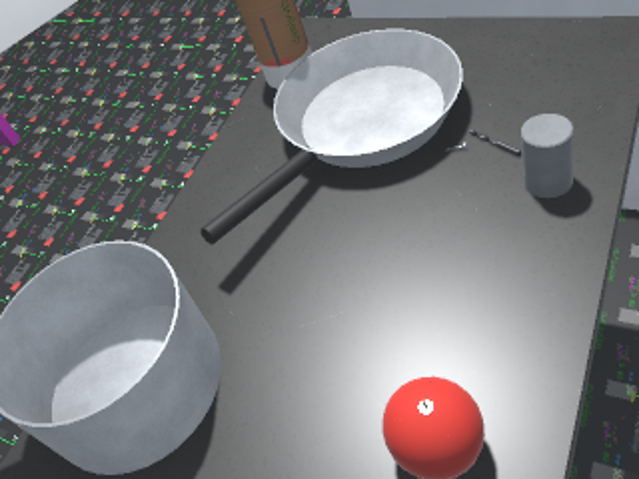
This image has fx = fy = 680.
[request] the depth at the pot @ (82, 362)? Roughly is fine. Don't use digits.
[reply] seven hundred forty-six millimetres
[request] What's the distance between the spot at (560, 132) and the pot @ (82, 362)? Roughly is fine. Don't use digits.
[reply] five hundred fifty-six millimetres
[request] Any idea how far the spot at (58, 192) is from the cylinder @ (548, 154)? Roughly is fine. Don't use digits.
[reply] one thousand six hundred thirty-seven millimetres
[request] The cylinder @ (548, 154) — depth? Roughly is fine. Don't use digits.
[reply] six hundred eighty millimetres
